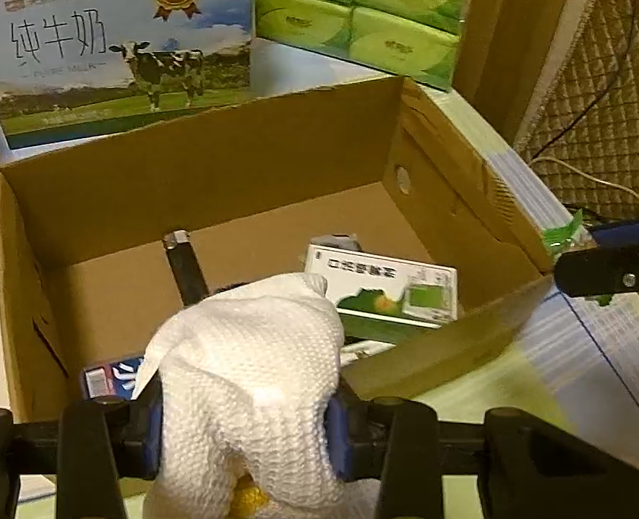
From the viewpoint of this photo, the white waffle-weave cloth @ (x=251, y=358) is 4.9 inches away.
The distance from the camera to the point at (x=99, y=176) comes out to 14.5 inches.
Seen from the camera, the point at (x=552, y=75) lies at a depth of 38.7 inches.
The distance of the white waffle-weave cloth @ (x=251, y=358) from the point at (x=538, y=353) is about 14.9 inches.
